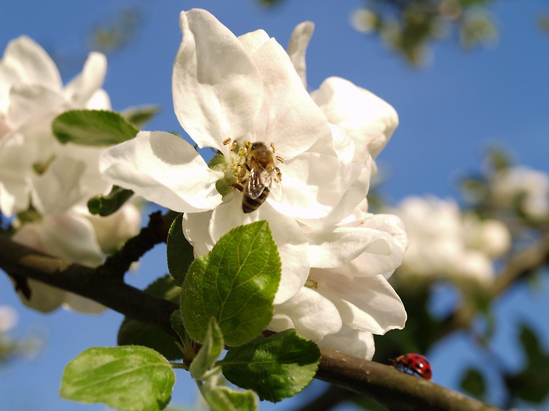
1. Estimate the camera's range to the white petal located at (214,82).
17 centimeters
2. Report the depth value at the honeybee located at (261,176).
17 centimeters
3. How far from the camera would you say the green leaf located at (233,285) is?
16 centimeters
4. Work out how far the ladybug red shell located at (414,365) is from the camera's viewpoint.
18 centimeters
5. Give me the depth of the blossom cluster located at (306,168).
18 centimeters
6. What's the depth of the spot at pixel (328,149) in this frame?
18 centimeters
